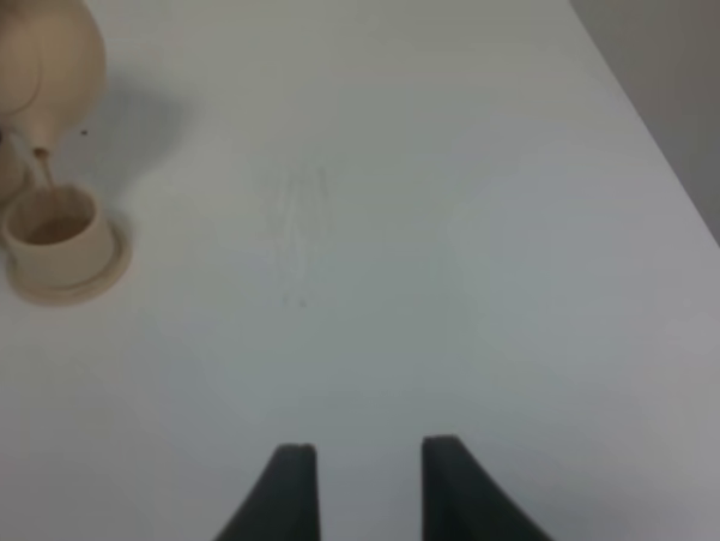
[INFO] the teapot up/down offset (gripper frame): up by 1.8 in
[INFO] gripper lateral delta to the teapot: left by 5.9 in
[INFO] forward distance from the jaw tips along the tool axis to the teapot: 10.5 in
